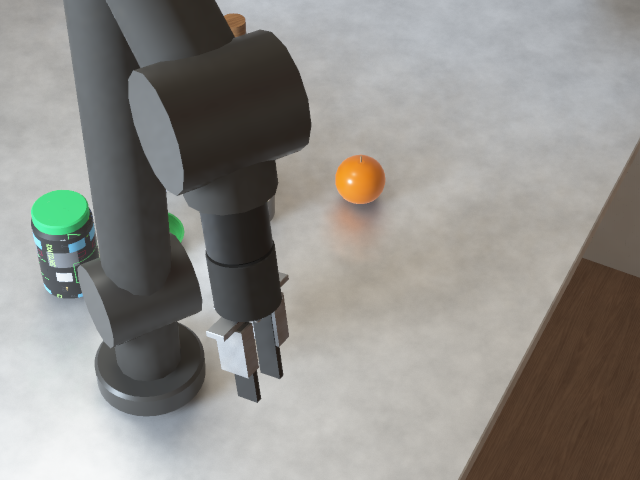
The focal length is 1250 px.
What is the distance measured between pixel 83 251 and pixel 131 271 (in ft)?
0.792

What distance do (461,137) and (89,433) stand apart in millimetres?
713

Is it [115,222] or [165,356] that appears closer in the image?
[115,222]

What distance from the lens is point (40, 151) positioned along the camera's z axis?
70.89 inches

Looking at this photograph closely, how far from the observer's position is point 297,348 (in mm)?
1538

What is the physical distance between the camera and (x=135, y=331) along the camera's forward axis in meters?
1.368

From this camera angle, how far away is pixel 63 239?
151.6cm

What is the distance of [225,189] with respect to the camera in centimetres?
95.5

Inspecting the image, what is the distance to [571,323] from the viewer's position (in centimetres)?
241.1

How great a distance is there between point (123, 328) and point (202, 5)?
1.640 feet

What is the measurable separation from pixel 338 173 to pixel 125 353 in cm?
42.6

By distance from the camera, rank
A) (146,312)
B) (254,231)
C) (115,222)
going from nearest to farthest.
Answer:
(254,231) < (115,222) < (146,312)

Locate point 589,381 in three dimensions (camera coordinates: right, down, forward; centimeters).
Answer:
(49.7, 26.1, 230.9)

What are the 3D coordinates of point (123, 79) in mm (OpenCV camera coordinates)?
(-178, -145, 1133)

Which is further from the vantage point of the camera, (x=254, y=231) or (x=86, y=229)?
(x=86, y=229)

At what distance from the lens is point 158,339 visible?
1.411m

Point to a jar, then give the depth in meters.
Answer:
(63,240), 1.516 meters

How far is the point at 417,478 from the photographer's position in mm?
1403
